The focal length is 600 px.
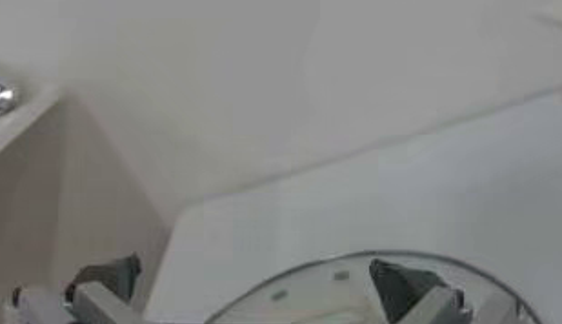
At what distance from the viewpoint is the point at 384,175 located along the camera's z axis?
0.664 metres

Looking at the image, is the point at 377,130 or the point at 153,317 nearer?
the point at 153,317

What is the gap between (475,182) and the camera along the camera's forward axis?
59.2cm

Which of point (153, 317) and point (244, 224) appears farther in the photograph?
point (244, 224)

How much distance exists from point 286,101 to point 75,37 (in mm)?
261

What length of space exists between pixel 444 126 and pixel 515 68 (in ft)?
0.326

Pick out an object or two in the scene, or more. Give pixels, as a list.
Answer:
- glass lid [379,303]

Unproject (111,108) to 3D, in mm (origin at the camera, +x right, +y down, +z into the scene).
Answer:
(-208, -66, 720)

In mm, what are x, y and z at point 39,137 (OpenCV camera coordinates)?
(-307, -31, 738)

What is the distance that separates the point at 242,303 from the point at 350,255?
104 millimetres

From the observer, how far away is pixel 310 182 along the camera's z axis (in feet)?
2.315

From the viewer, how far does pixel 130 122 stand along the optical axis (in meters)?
0.727

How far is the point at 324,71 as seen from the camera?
2.280 feet

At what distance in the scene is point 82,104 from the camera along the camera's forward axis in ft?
2.358

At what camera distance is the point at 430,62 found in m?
0.687

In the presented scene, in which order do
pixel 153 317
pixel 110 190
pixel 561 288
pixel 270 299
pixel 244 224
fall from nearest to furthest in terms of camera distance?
pixel 561 288, pixel 270 299, pixel 153 317, pixel 244 224, pixel 110 190

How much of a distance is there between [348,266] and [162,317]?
0.603ft

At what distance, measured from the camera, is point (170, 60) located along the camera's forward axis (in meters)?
0.695
